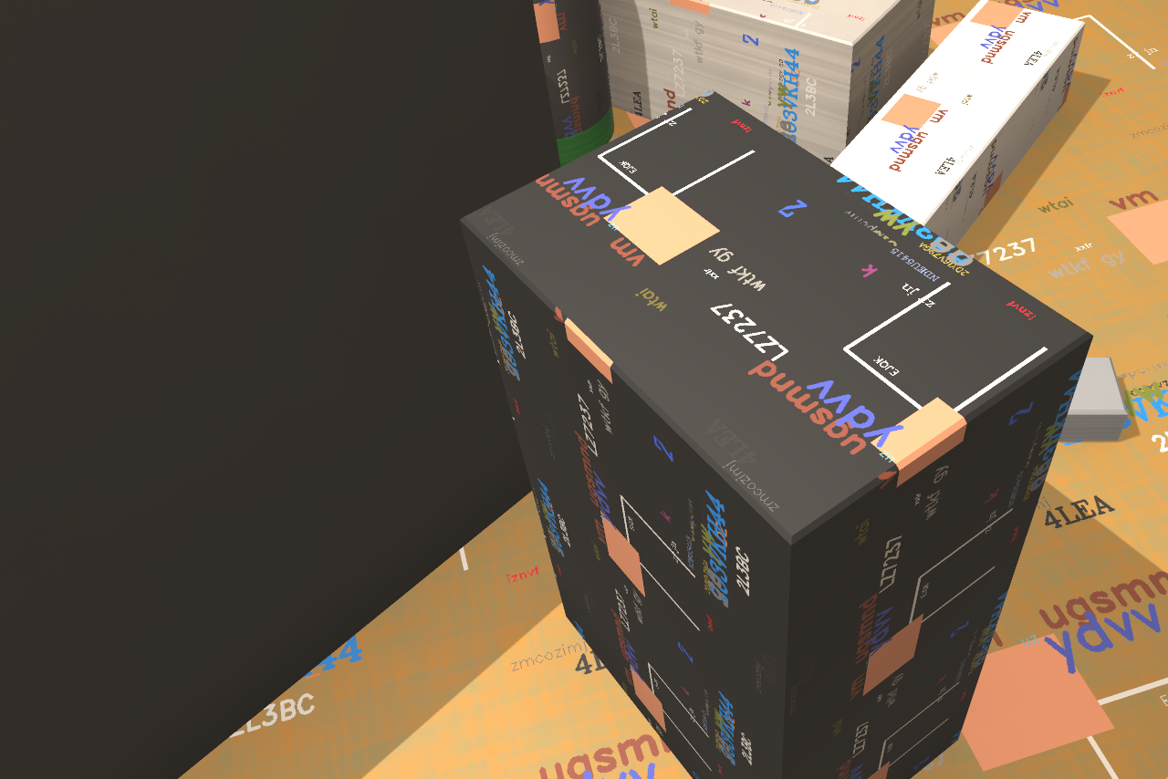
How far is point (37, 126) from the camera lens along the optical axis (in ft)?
0.629

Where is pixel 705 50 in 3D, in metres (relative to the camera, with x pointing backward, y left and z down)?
(-0.448, -0.051, -0.142)

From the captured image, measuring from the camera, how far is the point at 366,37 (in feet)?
0.753

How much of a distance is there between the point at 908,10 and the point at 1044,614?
0.245m

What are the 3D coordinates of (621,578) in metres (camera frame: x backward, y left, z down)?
(-0.247, -0.009, 0.044)

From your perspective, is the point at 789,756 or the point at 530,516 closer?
the point at 789,756

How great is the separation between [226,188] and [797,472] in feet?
0.447

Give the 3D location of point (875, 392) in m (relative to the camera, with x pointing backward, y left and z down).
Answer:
(-0.170, -0.046, 0.001)

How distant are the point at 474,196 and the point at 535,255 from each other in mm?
81

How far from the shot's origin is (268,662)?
0.313m

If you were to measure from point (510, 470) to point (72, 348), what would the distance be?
158mm

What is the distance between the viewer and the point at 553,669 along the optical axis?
0.320 m

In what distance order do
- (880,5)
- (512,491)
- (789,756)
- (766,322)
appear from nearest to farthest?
(766,322) → (789,756) → (512,491) → (880,5)

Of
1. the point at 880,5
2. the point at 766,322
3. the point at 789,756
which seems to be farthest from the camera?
the point at 880,5

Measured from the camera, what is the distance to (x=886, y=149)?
401 millimetres

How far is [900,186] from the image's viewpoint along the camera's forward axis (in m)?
0.386

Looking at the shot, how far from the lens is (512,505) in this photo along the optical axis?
36.1cm

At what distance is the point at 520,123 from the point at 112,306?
110 mm

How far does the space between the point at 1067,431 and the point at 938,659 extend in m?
0.147

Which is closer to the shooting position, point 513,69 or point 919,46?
point 513,69

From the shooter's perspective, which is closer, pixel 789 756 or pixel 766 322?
pixel 766 322

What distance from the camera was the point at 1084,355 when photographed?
0.577 ft

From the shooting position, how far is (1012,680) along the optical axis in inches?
11.83
